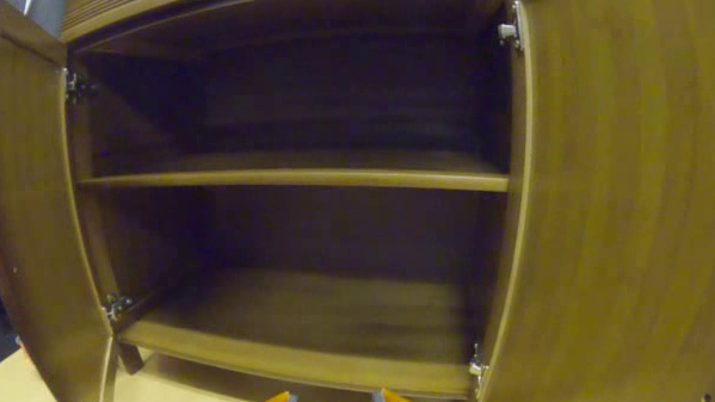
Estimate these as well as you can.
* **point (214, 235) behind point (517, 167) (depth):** 18.1 inches
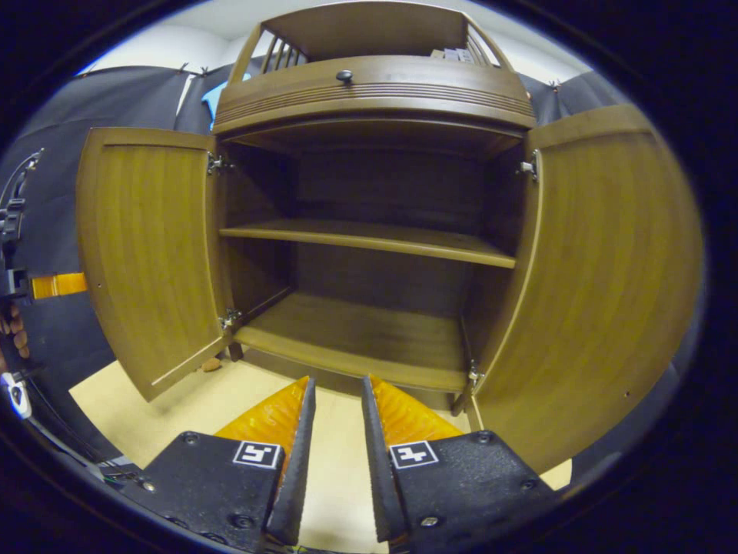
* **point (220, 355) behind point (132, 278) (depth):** 12.7 inches
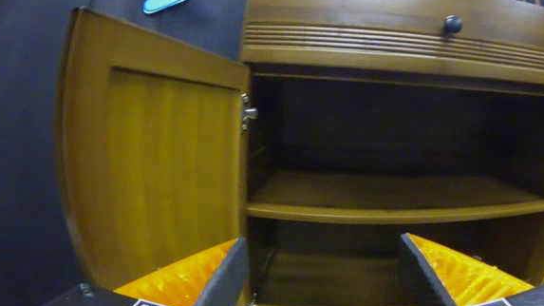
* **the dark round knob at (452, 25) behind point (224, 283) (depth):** 7.2 inches
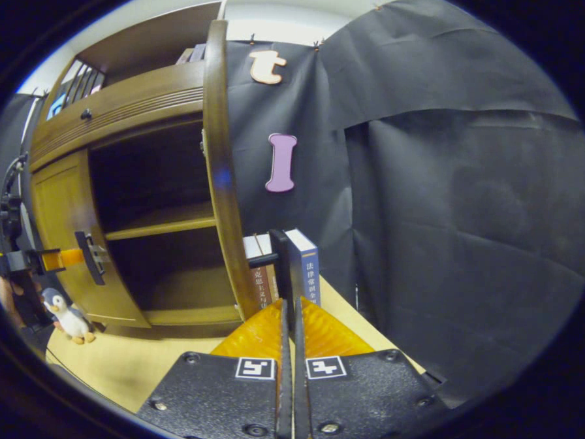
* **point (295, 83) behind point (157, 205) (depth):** 13.2 inches
